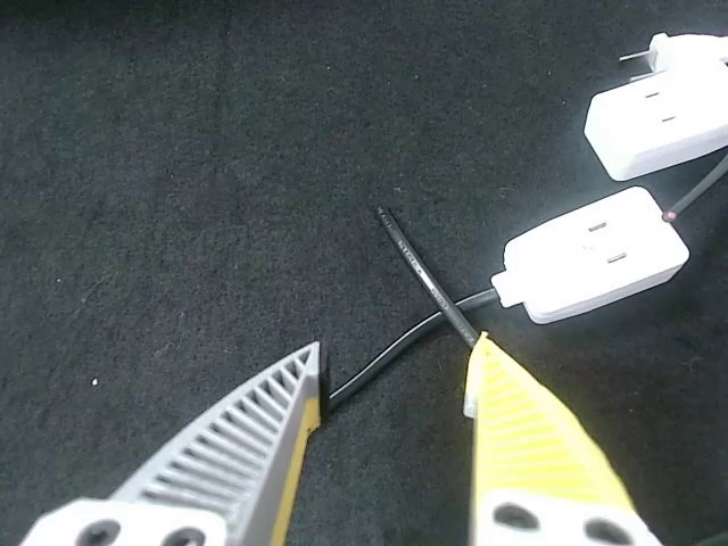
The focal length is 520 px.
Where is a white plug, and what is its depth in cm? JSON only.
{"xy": [607, 250], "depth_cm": 16.2}
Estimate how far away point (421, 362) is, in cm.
17.8
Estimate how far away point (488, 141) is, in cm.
20.9
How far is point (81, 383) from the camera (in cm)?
19.4
